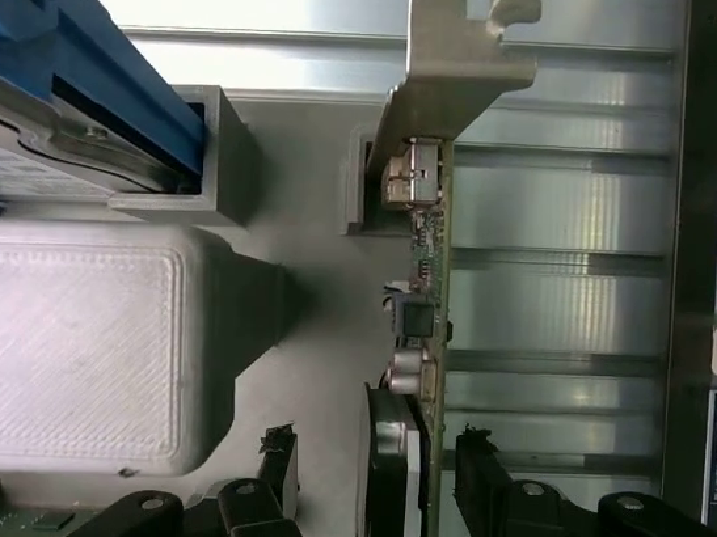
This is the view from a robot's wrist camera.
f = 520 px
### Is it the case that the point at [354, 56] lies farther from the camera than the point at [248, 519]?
yes

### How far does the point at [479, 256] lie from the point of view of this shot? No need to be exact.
20 cm

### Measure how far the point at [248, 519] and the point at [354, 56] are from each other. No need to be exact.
17 cm

